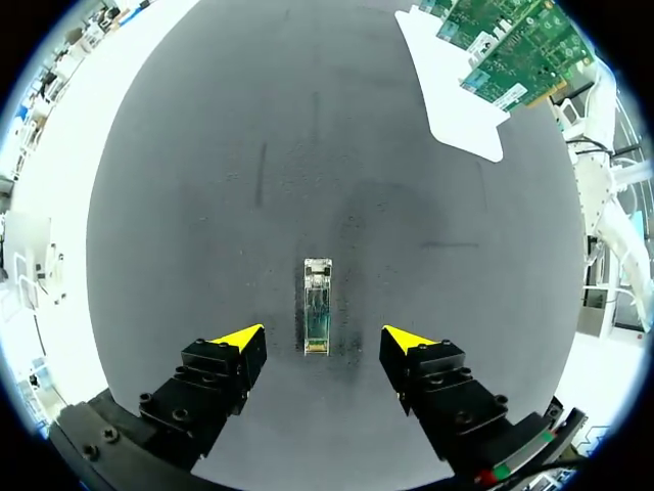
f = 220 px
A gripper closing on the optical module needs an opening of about 1.5 cm.
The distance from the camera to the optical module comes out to 11.7 cm.
